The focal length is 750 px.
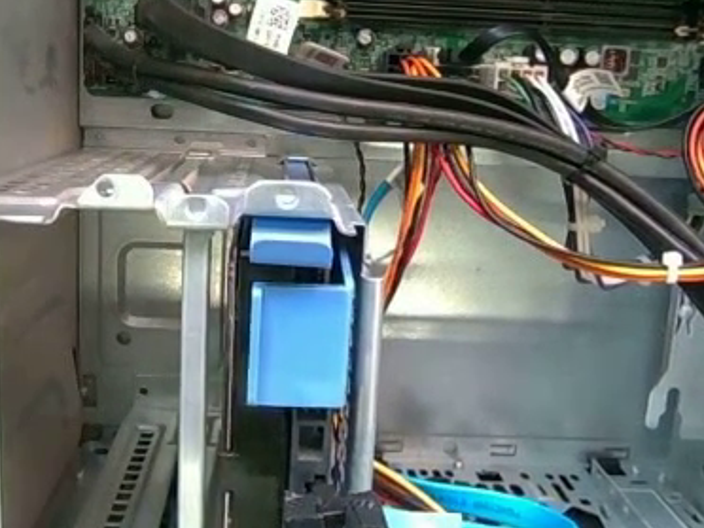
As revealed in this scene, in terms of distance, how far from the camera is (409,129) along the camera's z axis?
221 mm

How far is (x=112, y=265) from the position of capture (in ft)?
0.992

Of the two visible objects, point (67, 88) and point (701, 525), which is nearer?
point (67, 88)

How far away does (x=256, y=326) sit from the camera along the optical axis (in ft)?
0.505

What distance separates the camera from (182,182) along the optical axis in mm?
163

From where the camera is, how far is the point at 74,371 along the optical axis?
0.964 ft

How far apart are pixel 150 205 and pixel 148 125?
14.8 cm

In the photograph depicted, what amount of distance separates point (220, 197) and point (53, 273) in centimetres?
14.3

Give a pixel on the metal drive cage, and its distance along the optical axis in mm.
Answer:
[108,193], 146 mm

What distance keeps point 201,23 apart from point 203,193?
3.29 inches

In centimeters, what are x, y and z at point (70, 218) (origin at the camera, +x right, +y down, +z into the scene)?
(-11.0, -1.8, 28.4)

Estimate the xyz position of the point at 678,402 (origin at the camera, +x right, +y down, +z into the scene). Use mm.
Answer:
(115, 49, 279)

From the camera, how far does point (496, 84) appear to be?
26.1 centimetres

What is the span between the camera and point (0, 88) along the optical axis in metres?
0.200

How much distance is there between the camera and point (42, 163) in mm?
230

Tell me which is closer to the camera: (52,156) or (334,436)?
(334,436)

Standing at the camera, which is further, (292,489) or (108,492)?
(108,492)

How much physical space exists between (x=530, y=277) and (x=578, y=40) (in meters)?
0.100
